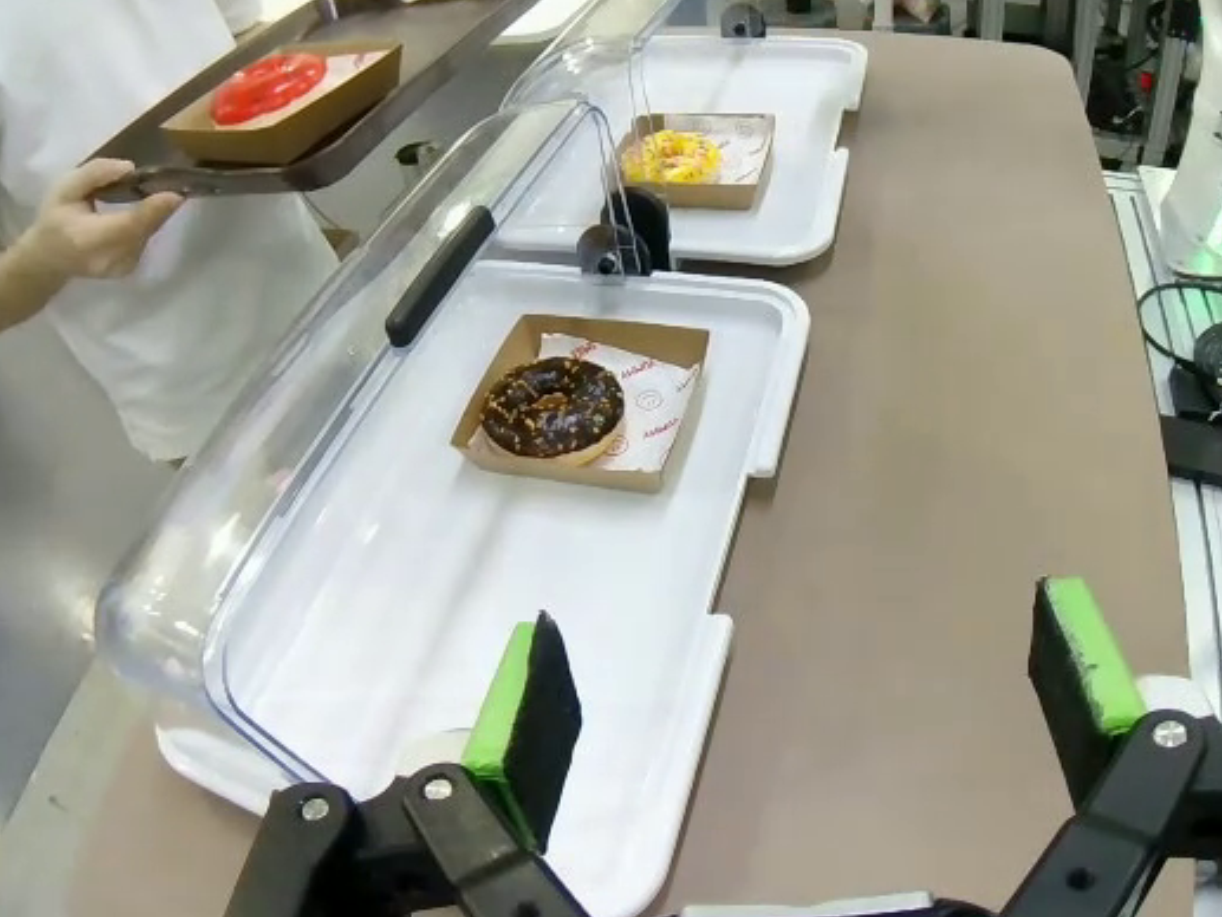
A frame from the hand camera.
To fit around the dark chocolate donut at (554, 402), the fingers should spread 3.7 inches.
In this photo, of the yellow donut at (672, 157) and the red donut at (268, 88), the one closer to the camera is the red donut.
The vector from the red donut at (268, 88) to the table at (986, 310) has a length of 21.2 inches.
